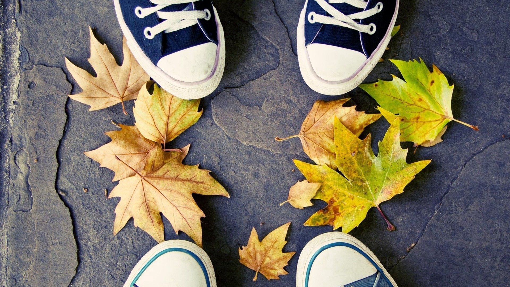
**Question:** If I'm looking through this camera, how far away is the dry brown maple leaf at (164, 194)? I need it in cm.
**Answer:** 48.3

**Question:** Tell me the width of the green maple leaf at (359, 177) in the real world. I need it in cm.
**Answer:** 14.7

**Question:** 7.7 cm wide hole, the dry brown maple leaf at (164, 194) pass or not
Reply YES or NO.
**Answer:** NO

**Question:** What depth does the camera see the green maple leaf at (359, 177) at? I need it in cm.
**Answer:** 48.2

